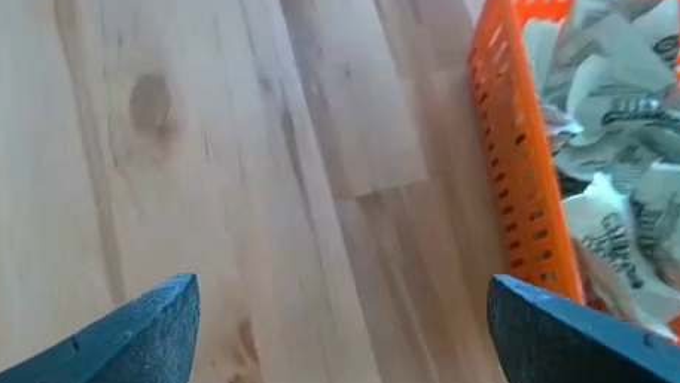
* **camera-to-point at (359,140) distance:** 8.5 in
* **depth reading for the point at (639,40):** 7.8 in
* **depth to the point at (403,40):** 9.1 in
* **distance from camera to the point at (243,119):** 8.2 in
